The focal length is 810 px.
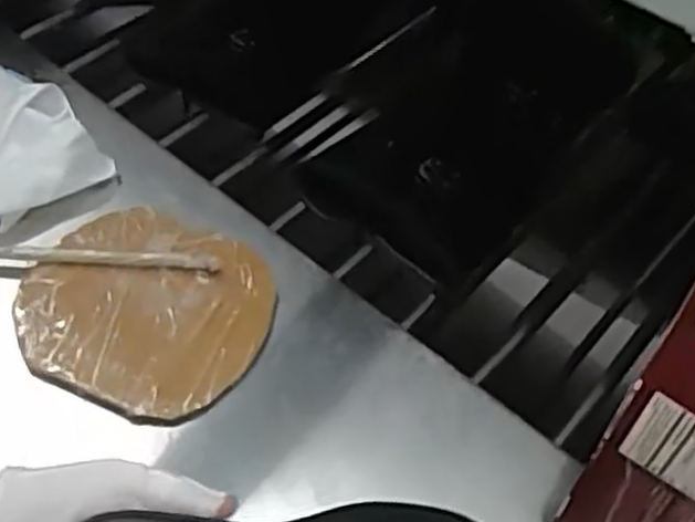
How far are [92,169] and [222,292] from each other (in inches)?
5.31

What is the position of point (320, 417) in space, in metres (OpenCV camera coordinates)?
(-0.017, 0.097, 0.505)

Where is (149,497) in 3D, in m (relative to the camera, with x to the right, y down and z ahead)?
(-0.092, 0.109, 0.375)

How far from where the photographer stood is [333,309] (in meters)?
0.541

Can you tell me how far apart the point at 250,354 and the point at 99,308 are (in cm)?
10.4

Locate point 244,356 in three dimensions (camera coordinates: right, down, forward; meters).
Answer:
(-0.063, 0.059, 0.501)

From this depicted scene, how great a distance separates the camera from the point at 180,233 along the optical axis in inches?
21.87

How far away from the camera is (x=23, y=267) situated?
0.531 metres

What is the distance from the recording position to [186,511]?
0.379m

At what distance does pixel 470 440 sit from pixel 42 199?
0.324 metres

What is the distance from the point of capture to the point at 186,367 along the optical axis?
492mm

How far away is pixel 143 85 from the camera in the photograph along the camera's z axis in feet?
2.267

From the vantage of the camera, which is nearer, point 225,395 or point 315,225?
point 225,395

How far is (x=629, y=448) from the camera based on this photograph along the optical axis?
38.4 cm

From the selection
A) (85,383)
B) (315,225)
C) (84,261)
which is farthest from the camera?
(315,225)

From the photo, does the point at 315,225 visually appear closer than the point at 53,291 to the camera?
No

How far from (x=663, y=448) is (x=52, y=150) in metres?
0.426

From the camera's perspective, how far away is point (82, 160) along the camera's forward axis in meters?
0.568

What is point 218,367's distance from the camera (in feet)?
1.616

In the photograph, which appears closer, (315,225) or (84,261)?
(84,261)

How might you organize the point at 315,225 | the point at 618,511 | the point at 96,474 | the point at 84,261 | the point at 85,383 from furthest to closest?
1. the point at 315,225
2. the point at 84,261
3. the point at 85,383
4. the point at 618,511
5. the point at 96,474

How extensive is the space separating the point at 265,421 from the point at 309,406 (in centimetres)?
2.9

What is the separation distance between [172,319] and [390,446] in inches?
6.23
